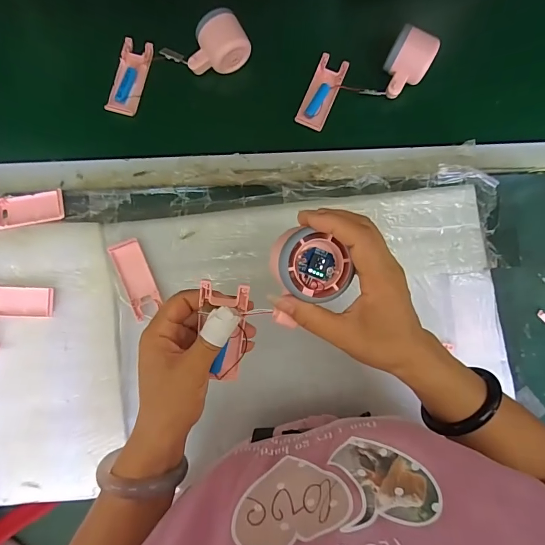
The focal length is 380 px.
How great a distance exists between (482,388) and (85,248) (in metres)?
0.475

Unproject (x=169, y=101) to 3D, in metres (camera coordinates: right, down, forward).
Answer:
(-0.144, -0.240, 0.530)

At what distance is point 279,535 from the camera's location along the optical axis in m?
0.235

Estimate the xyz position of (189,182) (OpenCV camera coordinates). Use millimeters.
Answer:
(-111, -121, 509)

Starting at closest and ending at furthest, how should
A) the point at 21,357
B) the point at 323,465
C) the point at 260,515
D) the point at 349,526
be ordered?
the point at 349,526 → the point at 260,515 → the point at 323,465 → the point at 21,357

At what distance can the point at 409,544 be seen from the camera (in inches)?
8.38

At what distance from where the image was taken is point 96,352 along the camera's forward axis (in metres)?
0.496

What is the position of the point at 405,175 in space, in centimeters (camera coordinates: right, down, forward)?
(17.9, -13.0, 50.9)

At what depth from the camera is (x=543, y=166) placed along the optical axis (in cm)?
52.0

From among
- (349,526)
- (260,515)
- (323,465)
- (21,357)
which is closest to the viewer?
(349,526)

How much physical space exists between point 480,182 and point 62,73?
0.809m

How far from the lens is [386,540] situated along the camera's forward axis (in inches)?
8.50

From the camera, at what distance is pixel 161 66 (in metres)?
0.521

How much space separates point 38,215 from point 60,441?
0.294 m

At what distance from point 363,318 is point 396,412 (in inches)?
9.56

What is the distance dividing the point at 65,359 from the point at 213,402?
20.1 centimetres

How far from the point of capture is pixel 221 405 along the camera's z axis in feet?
1.701

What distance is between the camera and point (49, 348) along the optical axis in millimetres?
490

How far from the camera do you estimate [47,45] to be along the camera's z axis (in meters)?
0.727

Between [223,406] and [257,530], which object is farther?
[223,406]

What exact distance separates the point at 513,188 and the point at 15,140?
874mm

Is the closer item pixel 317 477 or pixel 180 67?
pixel 317 477

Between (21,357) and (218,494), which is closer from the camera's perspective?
(218,494)
